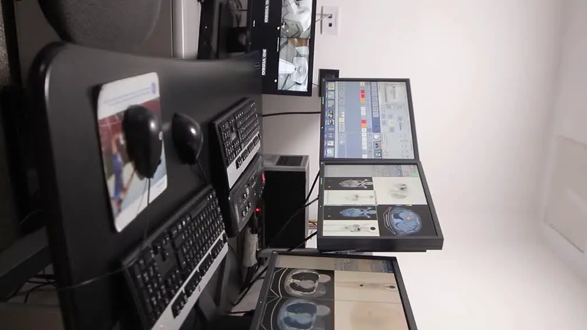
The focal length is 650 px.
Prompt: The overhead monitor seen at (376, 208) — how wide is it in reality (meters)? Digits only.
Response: 0.36

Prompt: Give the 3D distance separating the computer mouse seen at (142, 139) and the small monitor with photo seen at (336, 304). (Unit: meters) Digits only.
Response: 0.72

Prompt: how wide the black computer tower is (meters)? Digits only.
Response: 0.15

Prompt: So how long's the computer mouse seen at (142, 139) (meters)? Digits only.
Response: 0.12

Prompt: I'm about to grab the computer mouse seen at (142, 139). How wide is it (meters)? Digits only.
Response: 0.06

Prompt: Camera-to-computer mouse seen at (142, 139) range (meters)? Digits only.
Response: 1.06

